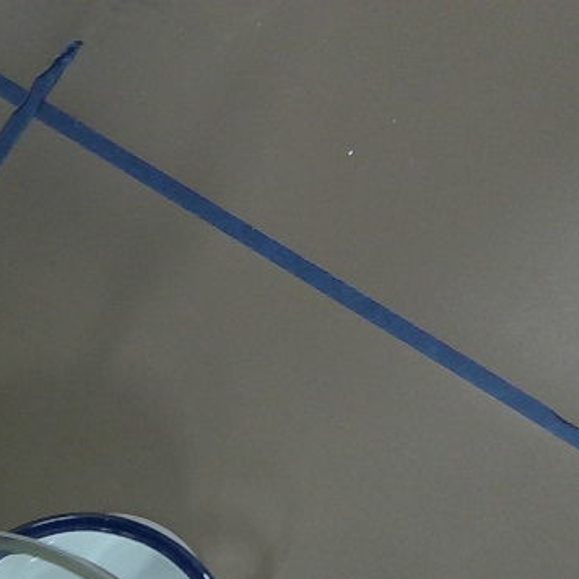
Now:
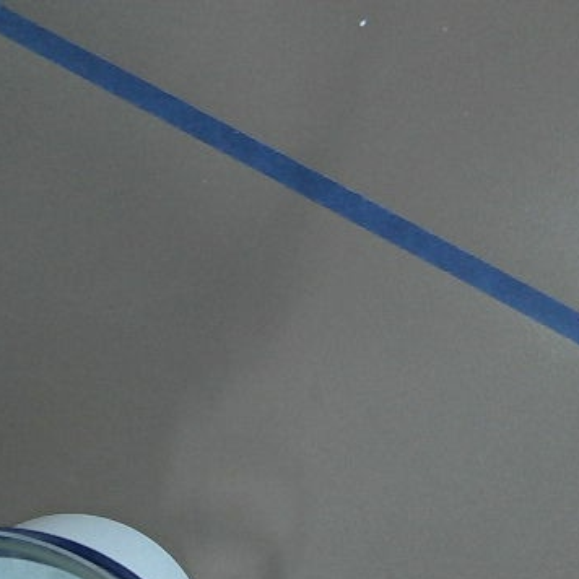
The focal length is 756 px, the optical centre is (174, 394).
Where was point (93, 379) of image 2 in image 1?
[137, 410]
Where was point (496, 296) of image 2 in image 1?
[441, 362]
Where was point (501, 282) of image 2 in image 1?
[445, 352]
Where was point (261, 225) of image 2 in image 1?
[268, 300]
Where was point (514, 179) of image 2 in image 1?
[457, 276]
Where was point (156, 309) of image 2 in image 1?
[187, 360]
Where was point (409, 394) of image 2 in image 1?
[374, 432]
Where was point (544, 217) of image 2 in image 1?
[478, 305]
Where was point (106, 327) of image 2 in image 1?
[148, 371]
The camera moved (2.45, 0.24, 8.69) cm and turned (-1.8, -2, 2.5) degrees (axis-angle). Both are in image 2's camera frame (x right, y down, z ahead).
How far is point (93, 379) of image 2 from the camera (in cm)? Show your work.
Same point in image 1: (137, 410)
Lens distortion: small
With the camera's turn undone = (137, 410) rotated by (1.8, 2, -2.5) degrees = (164, 387)
Disparity in x = 164 - 93 = 71 px
Pixels from centre = 164 - 174 = -10 px
Depth = (focal length × move right - pixels from centre × move ahead) / disparity = (756 × 2.45 - (-10) × 8.69) / 71 = (1852.2 - (-86.9)) / 71 = 1939.1 / 71 = 27.3 cm
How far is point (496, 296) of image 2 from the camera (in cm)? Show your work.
Same point in image 1: (441, 362)
Lens distortion: small
With the camera's turn undone = (441, 362) rotated by (1.8, 2, -2.5) degrees = (469, 325)
Disparity in y = 325 - 296 = 29 px
Pixels from centre = 325 - 394 = -69 px
Depth = (focal length × move down - pixels from centre × move ahead) / disparity = (756 × 0.24 - (-69) × 8.69) / 29 = (181.44 - (-599.61)) / 29 = 781.05 / 29 = 26.9 cm
